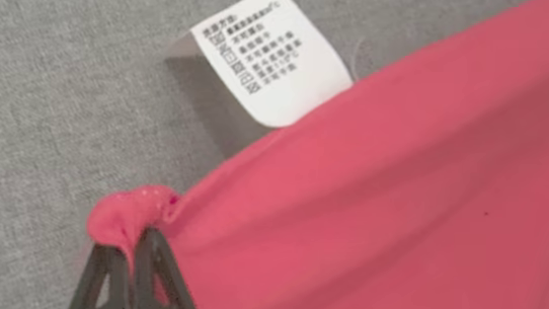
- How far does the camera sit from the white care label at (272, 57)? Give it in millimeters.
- approx. 132 mm
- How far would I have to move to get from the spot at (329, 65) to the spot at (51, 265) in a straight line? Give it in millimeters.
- approx. 93 mm
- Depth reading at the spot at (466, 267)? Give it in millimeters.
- approx. 196 mm
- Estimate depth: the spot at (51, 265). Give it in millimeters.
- approx. 129 mm
